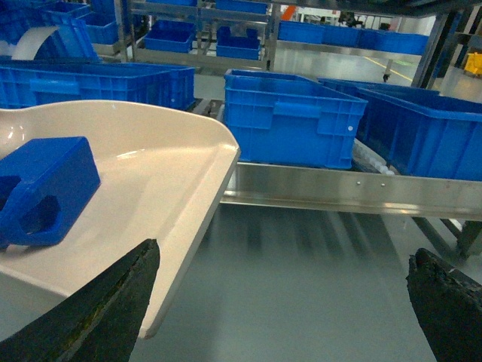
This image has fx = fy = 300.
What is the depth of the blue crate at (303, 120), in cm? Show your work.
Actual span ≈ 28.6 cm
Edge pixels: (224, 114), (357, 125)
Span in the image = sqrt((357 - 224)^2 + (125 - 114)^2) = 133 px
Depth = focal length * actual span / span in the image = 300 * 28.6 / 133 = 64.5 cm
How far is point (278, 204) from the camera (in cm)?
64.8
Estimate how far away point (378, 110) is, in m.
0.794
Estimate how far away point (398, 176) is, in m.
0.631
